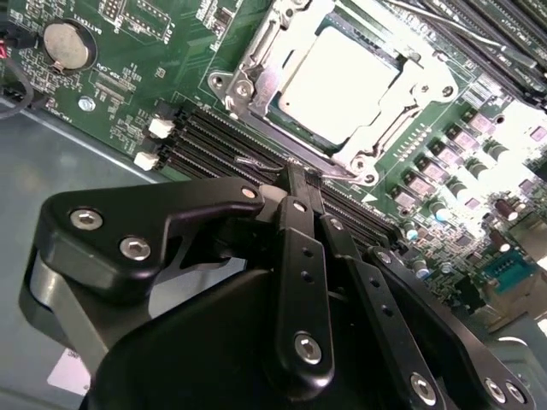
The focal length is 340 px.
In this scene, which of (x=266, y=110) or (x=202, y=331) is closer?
(x=202, y=331)

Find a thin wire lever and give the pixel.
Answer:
[256, 162]

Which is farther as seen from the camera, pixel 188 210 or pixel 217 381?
pixel 188 210

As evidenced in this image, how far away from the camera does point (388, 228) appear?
0.648 feet

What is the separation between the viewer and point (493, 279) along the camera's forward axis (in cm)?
21.2

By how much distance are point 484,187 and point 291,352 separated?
0.171m

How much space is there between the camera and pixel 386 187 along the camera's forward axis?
0.617ft

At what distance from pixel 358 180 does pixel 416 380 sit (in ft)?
0.426

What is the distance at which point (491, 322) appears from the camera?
0.667 ft

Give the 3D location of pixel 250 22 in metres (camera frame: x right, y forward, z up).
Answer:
(-0.010, 0.149, 0.080)

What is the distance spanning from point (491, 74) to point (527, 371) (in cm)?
14.6

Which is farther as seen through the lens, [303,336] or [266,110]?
[266,110]

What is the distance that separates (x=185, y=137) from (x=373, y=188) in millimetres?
106

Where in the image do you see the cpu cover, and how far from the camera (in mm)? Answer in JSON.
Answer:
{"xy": [256, 64], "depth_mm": 153}

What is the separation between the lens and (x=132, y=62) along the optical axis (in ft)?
0.528

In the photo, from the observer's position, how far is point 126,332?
65 mm

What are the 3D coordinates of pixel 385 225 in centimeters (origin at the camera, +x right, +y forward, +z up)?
(6.6, 19.7, -1.3)

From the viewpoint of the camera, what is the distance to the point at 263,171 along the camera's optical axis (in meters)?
0.185

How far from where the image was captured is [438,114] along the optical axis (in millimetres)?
165
